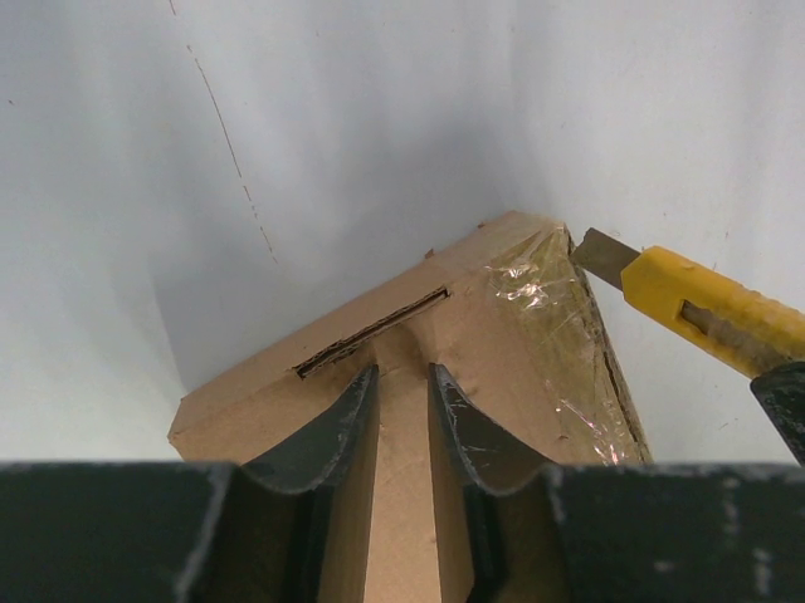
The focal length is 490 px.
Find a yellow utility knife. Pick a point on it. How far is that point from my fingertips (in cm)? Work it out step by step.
Where the fingertips would meet: at (400, 364), depth ≈ 14.9 cm
Yellow utility knife: at (750, 332), depth ≈ 10.6 cm
Ahead = object depth − fingertip depth = 10.6 − 14.9 = -4.3 cm
Right of the fingertips ≈ 7.7 cm
Down from the fingertips ≈ -1.2 cm
Distance = √(ahead² + right² + down²) = √((-4.3)² + 7.7² + (-1.2)²) = 8.9 cm
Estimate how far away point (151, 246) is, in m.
0.15
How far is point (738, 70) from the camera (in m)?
0.19
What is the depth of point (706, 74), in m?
0.19
